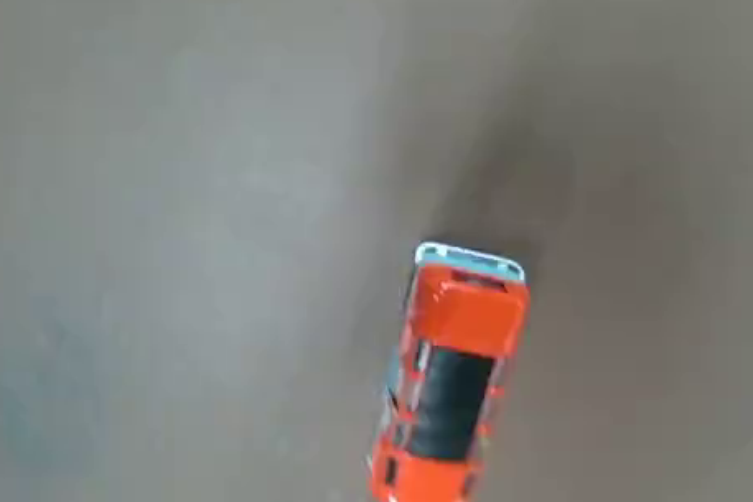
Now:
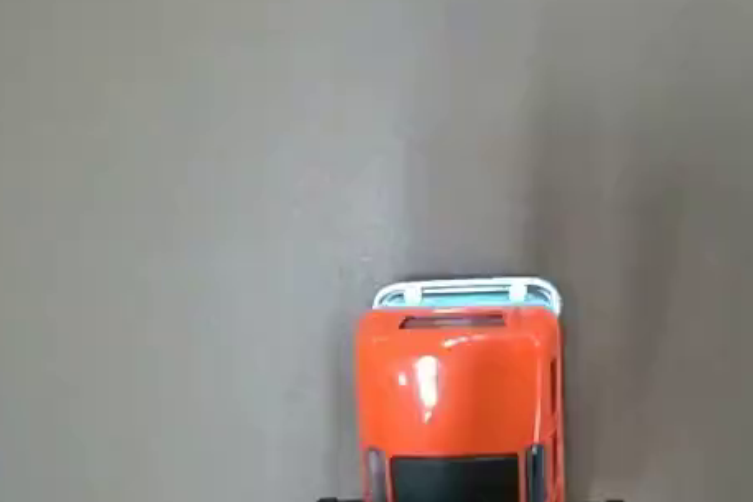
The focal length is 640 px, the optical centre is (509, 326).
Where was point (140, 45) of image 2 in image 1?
[313, 51]
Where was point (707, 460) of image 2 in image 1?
[575, 384]
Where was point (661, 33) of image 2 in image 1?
[619, 144]
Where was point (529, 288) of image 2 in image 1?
[509, 266]
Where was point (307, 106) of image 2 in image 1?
[408, 122]
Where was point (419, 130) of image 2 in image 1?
[470, 157]
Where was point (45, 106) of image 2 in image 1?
[238, 68]
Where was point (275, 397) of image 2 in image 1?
[336, 290]
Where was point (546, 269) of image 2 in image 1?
[519, 256]
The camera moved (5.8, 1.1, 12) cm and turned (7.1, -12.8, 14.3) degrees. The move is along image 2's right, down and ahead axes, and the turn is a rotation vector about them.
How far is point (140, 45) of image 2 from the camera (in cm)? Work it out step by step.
In image 1: (313, 51)
Lens distortion: small
With the camera's turn undone = (313, 51) rotated by (-7.1, 12.8, -14.3) degrees = (419, 185)
Parallax in x = 419 - 140 = 279 px
Pixels from centre = 419 - 509 = -90 px
Depth = (focal length * move right - pixels from centre * move ahead) / parallax = (640 * 5.8 - (-90) * 12) / 279 = (3712 - (-1080)) / 279 = 4792 / 279 = 17.2 cm
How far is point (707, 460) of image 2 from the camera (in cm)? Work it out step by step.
In image 1: (575, 384)
Lens distortion: small
With the camera's turn undone = (575, 384) rotated by (-7.1, 12.8, -14.3) degrees = (751, 432)
Parallax in x = 751 - 707 = 44 px
Pixels from centre = 751 - 509 = 242 px
Depth = (focal length * move right - pixels from centre * move ahead) / parallax = (640 * 5.8 - 242 * 12) / 44 = (3712 - 2904) / 44 = 808 / 44 = 18.4 cm
